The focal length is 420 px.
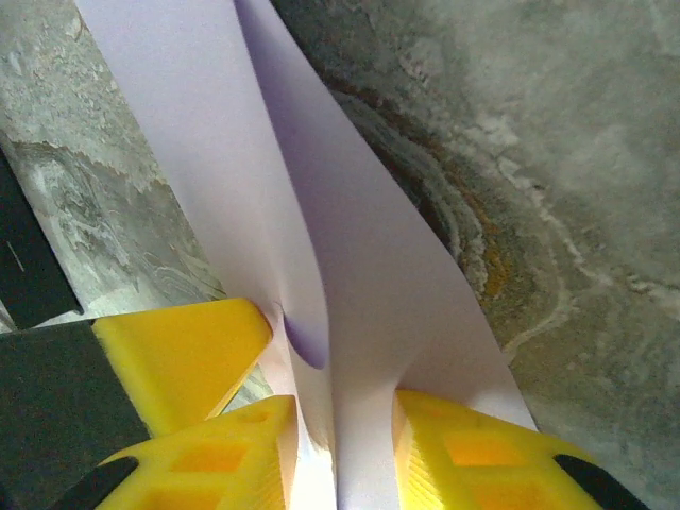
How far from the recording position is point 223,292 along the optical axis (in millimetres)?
140

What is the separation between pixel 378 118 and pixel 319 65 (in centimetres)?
1.6

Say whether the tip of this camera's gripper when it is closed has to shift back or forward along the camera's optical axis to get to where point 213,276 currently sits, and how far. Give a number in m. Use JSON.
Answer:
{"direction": "forward", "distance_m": 0.047}

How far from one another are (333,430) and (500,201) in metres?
0.078

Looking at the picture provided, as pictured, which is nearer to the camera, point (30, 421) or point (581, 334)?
point (581, 334)

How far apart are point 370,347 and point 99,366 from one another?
0.059 meters

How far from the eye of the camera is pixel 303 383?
0.379 feet

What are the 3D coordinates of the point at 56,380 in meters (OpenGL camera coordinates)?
(-0.060, -0.027, -0.087)

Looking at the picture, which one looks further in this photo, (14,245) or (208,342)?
(14,245)

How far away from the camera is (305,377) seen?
0.114m

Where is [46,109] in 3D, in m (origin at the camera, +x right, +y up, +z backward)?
(-0.134, 0.066, -0.186)

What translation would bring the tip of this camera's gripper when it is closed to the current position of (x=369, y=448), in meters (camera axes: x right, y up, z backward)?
(0.006, -0.014, -0.013)

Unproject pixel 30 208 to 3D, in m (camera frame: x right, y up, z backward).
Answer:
(-0.220, 0.033, -0.290)

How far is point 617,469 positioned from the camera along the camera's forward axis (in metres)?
0.068

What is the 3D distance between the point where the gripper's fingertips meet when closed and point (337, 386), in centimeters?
0.9

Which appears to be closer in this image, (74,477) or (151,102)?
(74,477)

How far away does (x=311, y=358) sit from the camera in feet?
0.347

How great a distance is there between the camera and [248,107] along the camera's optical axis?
0.281ft

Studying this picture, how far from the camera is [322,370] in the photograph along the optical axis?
104mm

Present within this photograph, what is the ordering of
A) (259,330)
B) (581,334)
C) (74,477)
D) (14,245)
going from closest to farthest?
1. (581,334)
2. (74,477)
3. (259,330)
4. (14,245)

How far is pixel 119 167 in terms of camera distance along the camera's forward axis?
6.13 inches

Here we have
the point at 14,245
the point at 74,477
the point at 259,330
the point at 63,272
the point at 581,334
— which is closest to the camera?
the point at 581,334

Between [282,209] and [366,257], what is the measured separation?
0.92 inches

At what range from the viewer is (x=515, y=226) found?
6.3 centimetres

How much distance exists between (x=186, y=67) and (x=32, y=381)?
0.251 ft

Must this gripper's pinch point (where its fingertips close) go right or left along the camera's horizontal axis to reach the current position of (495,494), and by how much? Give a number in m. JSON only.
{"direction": "right", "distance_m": 0.021}
